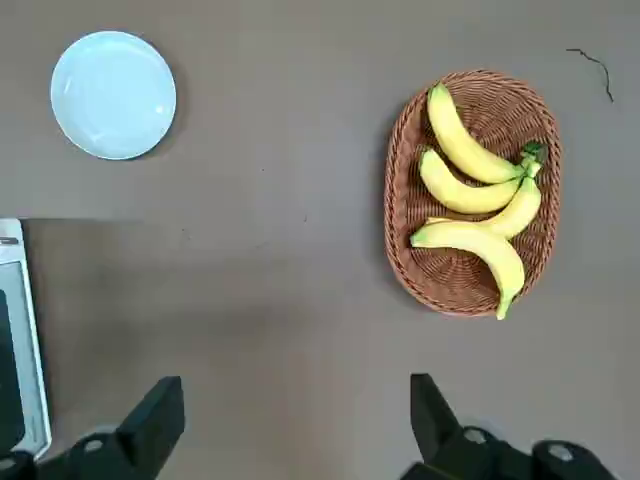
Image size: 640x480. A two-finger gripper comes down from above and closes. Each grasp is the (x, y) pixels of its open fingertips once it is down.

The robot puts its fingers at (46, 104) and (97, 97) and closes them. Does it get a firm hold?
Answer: Yes

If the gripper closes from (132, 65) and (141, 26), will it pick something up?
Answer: Yes

